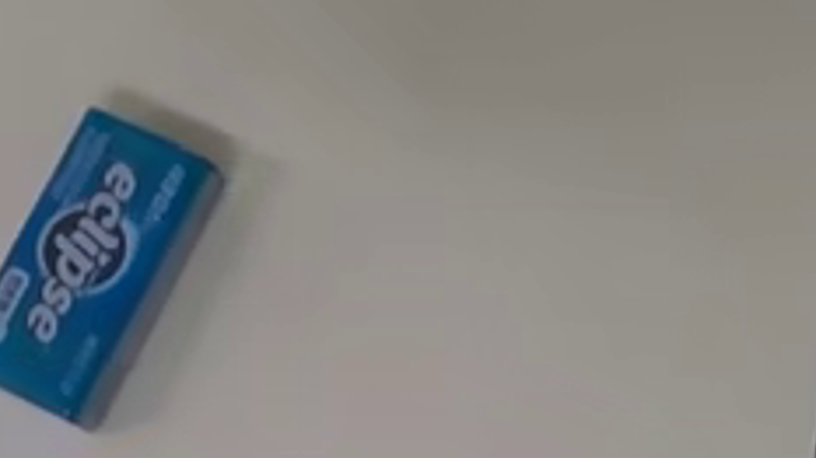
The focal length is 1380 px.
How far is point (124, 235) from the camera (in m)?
0.35
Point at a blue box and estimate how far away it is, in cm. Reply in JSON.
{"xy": [99, 253], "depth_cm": 35.3}
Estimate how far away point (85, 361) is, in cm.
34.7
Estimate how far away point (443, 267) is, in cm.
37.3
